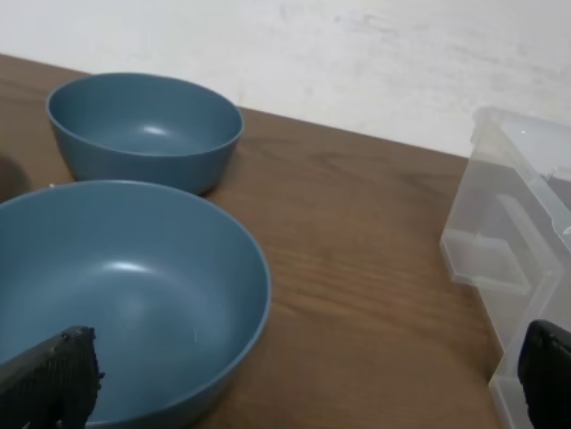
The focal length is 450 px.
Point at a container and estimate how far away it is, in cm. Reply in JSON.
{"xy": [566, 232], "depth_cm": 24.3}
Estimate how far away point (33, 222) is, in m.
0.281
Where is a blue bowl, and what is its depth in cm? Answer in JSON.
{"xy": [147, 128], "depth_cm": 47.5}
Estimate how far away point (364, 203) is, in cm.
46.7
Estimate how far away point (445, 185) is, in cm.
54.4
